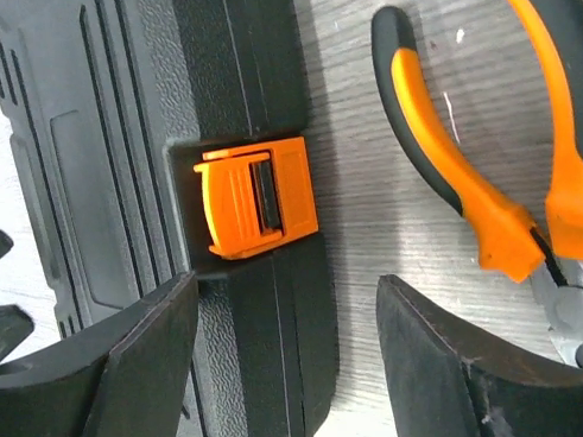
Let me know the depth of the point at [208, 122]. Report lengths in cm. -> 14.3 centimeters
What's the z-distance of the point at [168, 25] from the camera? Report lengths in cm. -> 13.7 centimeters
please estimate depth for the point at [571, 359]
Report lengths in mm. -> 131 millimeters
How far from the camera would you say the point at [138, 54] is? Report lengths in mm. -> 143 millimeters
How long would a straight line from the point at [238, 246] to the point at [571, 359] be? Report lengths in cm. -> 10.4 centimeters
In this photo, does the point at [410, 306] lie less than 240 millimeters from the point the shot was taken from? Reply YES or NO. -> YES
